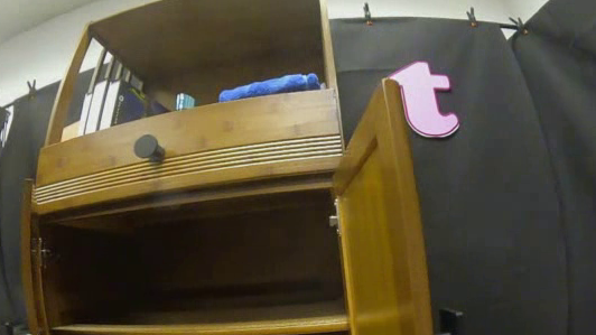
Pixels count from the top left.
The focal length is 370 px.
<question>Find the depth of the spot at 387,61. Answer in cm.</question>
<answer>107.4 centimetres</answer>
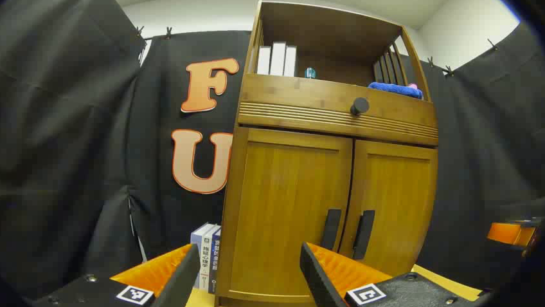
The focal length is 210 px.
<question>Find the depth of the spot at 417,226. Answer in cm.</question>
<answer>43.0 centimetres</answer>
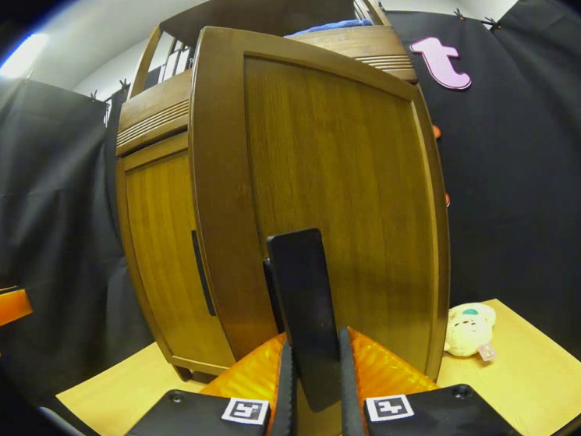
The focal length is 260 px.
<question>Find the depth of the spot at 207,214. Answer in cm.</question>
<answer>11.7 centimetres</answer>
